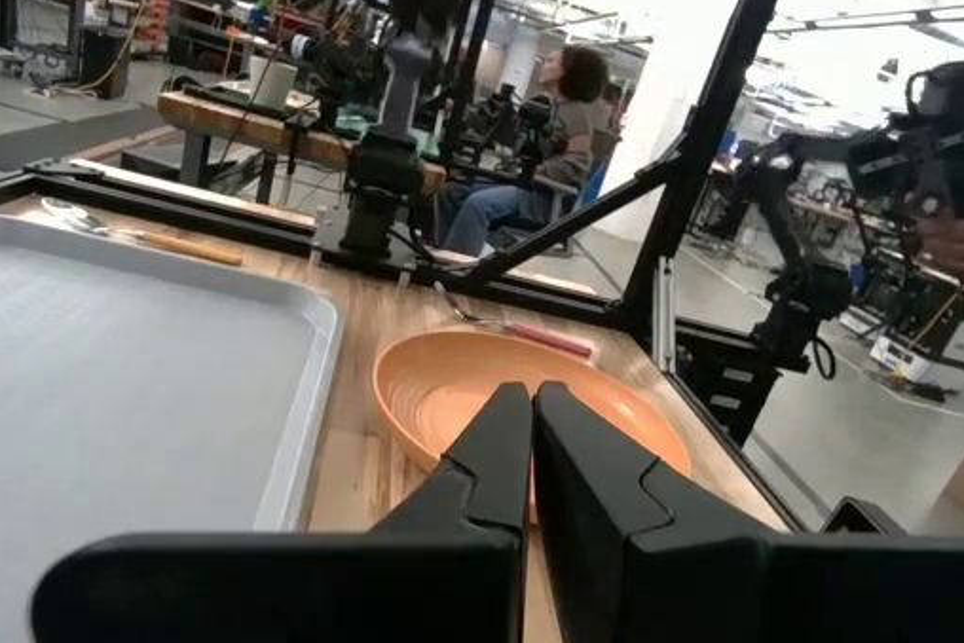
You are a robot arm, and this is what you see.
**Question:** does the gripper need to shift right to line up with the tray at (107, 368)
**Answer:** Nope.

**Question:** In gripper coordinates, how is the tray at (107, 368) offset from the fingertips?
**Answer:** Left by 27.3 centimeters, down by 12.8 centimeters, forward by 28.1 centimeters.

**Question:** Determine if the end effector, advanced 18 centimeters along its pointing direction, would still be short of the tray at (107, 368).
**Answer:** Yep.

